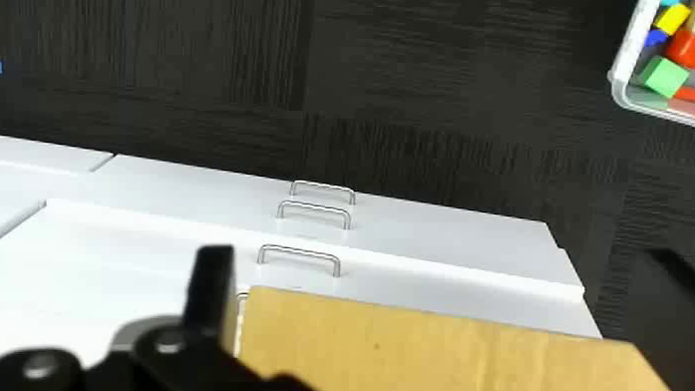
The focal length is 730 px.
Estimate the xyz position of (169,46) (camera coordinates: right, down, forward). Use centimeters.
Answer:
(-34.0, -28.3, 137.2)

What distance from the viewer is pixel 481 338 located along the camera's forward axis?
0.263 metres

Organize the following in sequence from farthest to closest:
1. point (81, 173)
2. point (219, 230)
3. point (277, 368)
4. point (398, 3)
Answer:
point (398, 3)
point (81, 173)
point (219, 230)
point (277, 368)

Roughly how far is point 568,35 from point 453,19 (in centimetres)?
20.1

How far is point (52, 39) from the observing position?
54.51 inches

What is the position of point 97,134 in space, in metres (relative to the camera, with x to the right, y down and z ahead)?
(-0.504, -0.124, 1.443)

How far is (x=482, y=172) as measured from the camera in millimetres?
1406

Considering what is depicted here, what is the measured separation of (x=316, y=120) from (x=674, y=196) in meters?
0.676

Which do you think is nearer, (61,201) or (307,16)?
(61,201)

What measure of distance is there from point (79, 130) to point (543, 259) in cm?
92.3

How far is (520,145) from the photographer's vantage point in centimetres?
138.2

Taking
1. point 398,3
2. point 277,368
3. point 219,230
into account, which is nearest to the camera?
point 277,368

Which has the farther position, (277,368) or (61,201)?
(61,201)

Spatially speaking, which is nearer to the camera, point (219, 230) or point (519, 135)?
point (219, 230)

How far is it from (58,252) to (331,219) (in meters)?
0.413

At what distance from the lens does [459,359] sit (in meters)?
0.263

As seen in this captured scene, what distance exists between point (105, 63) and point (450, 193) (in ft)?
2.338

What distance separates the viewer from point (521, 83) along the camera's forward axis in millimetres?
1344

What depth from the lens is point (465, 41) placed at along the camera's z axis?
132.6cm

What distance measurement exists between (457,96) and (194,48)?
49.8 centimetres

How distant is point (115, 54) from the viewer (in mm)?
1384

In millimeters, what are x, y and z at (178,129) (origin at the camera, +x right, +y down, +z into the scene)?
(-333, -131, 1426)

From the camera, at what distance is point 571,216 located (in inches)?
55.93
